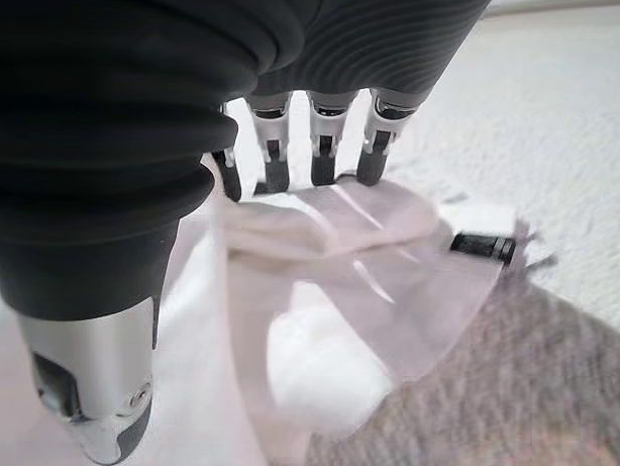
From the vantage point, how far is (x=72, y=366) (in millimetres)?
59

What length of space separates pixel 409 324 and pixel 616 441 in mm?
79

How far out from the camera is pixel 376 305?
6.23 inches

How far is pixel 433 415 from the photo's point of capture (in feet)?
0.43

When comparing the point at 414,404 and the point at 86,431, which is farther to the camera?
the point at 414,404

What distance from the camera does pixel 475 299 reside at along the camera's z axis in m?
0.16

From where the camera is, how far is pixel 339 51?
0.261ft

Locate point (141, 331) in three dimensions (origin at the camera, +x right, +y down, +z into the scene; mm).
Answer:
(-36, 21, 66)

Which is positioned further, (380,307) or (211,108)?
(380,307)

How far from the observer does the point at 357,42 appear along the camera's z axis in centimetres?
7.7

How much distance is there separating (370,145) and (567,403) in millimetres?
128

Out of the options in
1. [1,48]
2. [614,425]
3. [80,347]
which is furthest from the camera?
[614,425]

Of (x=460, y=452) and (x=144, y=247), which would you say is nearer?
(x=144, y=247)

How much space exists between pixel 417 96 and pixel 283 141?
6.3 cm

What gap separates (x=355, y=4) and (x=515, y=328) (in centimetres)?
14.5

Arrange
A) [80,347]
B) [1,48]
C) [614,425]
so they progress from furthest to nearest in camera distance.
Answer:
[614,425], [80,347], [1,48]

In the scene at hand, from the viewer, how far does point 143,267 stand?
60 millimetres

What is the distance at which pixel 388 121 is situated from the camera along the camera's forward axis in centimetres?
13.0

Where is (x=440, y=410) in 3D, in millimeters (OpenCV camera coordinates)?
(53, 73, 132)

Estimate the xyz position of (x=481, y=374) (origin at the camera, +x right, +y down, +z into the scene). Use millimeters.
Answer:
(72, 60, 137)

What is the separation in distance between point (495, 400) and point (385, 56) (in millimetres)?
133

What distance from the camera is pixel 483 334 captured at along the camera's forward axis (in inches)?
5.79

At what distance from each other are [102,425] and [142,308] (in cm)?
2.8
